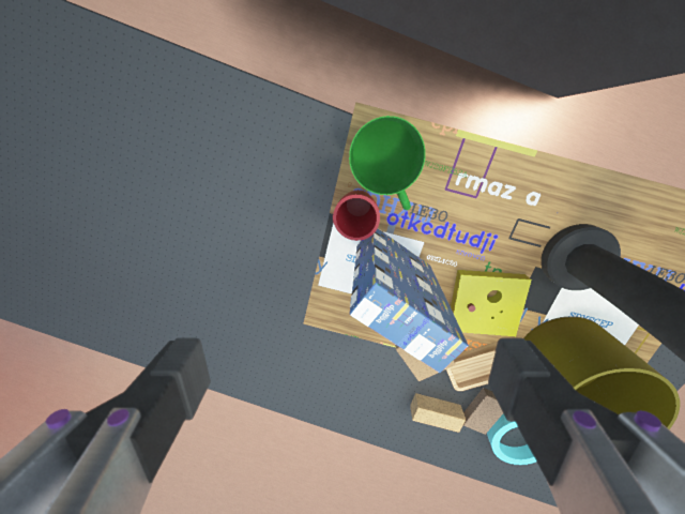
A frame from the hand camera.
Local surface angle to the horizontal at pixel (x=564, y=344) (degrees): 90
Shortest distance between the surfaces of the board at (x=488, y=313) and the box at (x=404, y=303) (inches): 1.5
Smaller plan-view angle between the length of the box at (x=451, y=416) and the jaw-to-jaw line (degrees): 15
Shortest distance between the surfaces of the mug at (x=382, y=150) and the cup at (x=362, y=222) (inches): 0.2
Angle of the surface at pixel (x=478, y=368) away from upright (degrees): 90
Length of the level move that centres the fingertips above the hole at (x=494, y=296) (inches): 9.1
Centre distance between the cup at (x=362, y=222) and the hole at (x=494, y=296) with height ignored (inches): 9.0
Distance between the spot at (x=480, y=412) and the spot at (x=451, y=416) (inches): 2.0
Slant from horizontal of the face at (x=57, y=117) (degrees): 0
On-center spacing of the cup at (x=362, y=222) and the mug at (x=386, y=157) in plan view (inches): 2.9
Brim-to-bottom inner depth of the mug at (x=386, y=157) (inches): 2.6
